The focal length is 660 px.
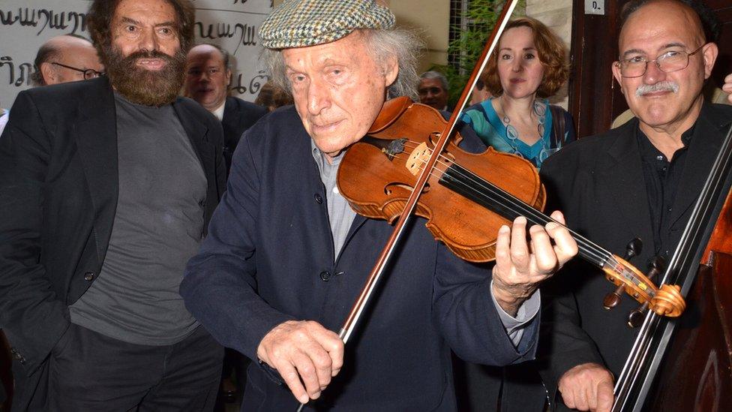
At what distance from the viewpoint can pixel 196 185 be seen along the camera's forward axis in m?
2.62

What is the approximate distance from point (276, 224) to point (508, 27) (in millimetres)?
2379

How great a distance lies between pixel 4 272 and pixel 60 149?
470mm

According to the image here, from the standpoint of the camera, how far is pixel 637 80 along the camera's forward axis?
2.15 m

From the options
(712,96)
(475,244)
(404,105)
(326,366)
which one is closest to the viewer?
(326,366)

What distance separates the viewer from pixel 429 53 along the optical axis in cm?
791

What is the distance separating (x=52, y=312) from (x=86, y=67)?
191 cm

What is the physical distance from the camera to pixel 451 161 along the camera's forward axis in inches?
65.9

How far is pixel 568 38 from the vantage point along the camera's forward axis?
4.18 meters

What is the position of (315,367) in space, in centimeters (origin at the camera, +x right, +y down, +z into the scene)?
(-10, 31, 127)

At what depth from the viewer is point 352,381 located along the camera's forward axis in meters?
1.60

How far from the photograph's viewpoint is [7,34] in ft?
15.4

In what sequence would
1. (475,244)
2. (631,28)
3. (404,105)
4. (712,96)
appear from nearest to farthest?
(475,244), (404,105), (631,28), (712,96)

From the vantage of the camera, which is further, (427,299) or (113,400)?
(113,400)

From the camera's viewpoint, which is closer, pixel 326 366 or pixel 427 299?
pixel 326 366

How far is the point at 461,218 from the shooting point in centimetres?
157

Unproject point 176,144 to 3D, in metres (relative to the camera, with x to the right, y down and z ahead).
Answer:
(-0.76, -0.25, 2.65)

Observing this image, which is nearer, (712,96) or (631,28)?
(631,28)

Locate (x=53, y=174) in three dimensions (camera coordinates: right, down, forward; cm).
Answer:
(-112, -11, 235)

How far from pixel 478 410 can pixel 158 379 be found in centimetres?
133

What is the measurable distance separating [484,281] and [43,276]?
1.63 metres

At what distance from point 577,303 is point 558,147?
1.44 metres

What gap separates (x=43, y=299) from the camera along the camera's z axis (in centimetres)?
226
